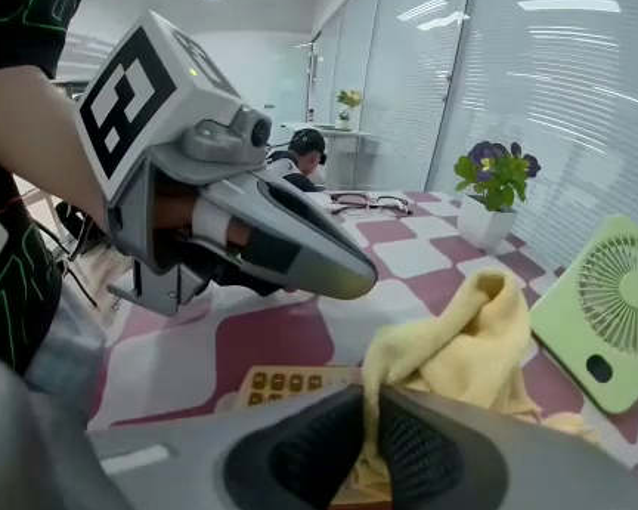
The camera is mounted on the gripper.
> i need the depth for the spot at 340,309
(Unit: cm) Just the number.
18.5
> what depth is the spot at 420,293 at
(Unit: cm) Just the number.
19.9
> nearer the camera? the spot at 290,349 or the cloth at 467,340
cloth at 467,340
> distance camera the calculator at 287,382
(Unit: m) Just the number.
0.118
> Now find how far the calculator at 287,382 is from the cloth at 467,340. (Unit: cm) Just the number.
10.9
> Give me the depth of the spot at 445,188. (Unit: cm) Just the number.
97.6
